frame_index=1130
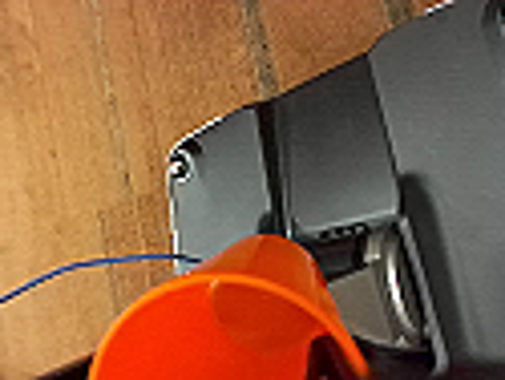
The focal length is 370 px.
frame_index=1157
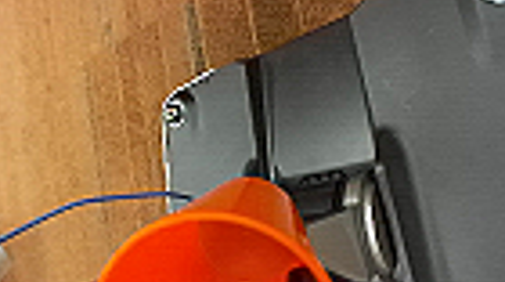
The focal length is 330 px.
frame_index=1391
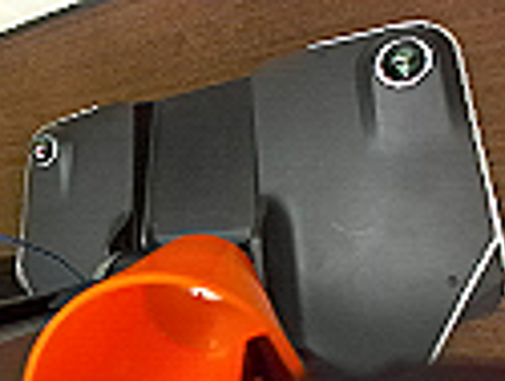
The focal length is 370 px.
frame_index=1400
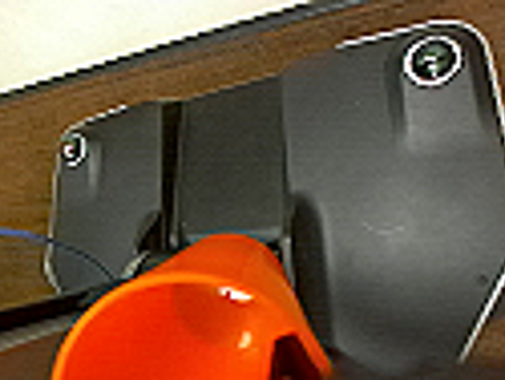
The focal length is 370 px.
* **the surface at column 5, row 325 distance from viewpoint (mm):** 239
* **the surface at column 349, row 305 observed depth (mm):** 392
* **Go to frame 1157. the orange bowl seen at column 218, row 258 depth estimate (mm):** 159
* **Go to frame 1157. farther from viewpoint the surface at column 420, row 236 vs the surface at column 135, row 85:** surface at column 135, row 85
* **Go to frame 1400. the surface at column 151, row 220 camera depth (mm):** 520
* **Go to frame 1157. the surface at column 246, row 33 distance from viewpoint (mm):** 889
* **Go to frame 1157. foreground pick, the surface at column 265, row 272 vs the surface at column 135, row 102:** surface at column 265, row 272
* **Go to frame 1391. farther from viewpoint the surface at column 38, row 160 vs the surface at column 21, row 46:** surface at column 21, row 46
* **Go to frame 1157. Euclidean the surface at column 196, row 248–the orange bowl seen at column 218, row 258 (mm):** 14
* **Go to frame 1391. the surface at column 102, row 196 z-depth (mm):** 535
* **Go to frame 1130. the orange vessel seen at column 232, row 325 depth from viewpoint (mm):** 150
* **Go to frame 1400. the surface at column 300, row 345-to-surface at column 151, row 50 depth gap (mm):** 741
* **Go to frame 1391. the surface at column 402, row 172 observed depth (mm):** 409
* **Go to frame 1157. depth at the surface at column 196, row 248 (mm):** 152
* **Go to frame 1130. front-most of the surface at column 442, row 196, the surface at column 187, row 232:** surface at column 442, row 196
